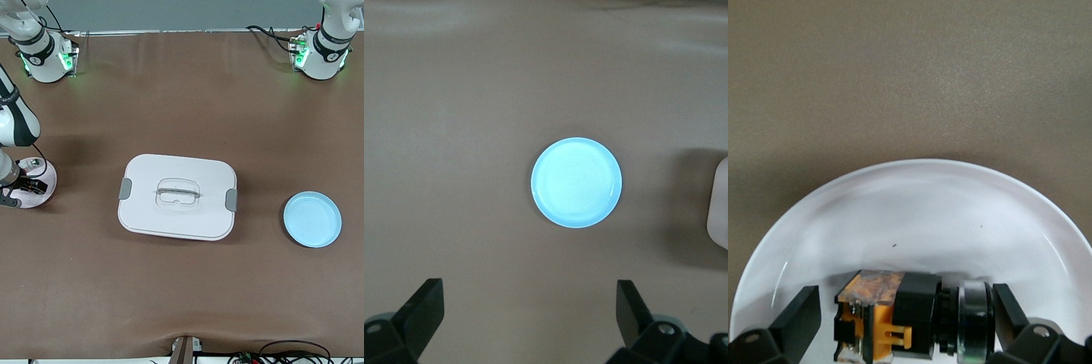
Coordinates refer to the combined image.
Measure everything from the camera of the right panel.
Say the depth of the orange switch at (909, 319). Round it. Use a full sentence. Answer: The camera's distance to the orange switch at (909, 319) comes out to 12 cm.
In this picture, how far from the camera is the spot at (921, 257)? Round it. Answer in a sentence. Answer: The distance between the lens and the spot at (921, 257) is 15 cm.
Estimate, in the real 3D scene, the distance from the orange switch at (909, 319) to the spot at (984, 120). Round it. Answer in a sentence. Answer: A string stretched from the orange switch at (909, 319) to the spot at (984, 120) would measure 10 cm.
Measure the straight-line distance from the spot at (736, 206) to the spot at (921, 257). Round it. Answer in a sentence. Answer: A string stretched from the spot at (736, 206) to the spot at (921, 257) would measure 10 cm.
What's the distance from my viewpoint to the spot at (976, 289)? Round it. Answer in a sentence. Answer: From the viewpoint of this photo, the spot at (976, 289) is 13 cm away.
